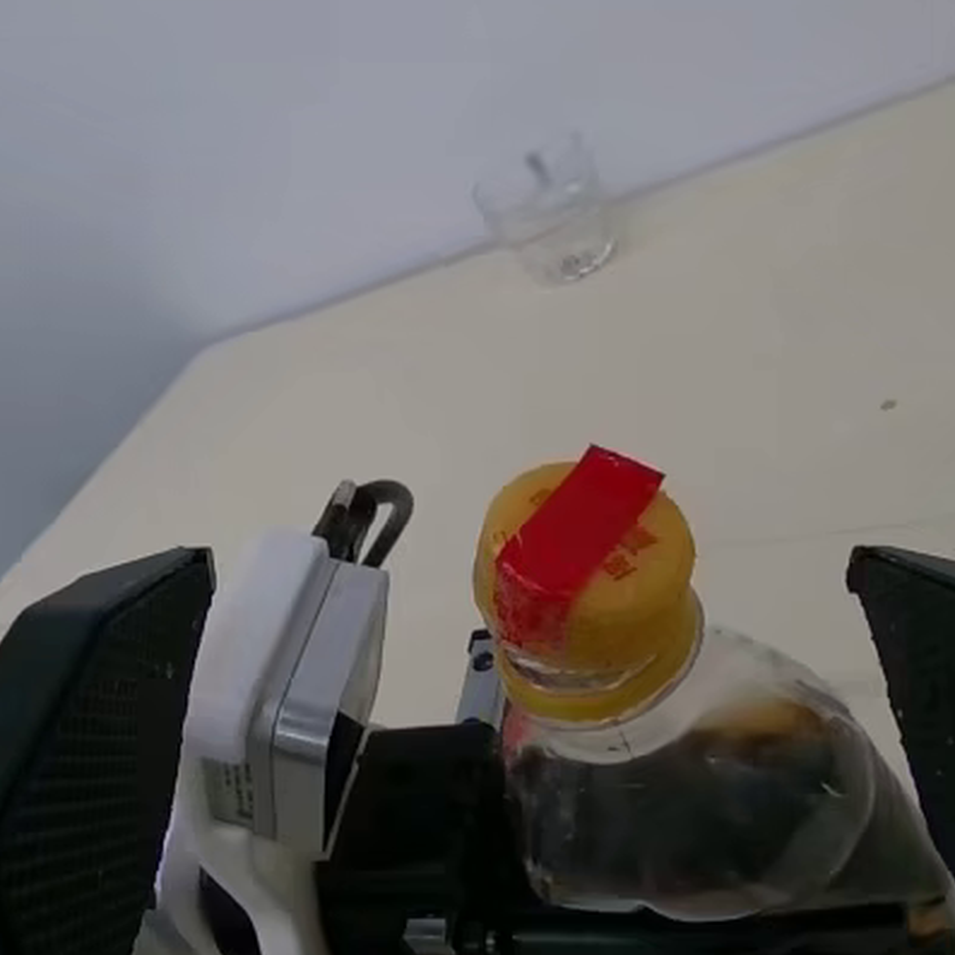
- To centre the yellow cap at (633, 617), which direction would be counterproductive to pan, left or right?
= left
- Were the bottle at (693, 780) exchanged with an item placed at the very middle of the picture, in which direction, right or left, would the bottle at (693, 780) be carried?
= left
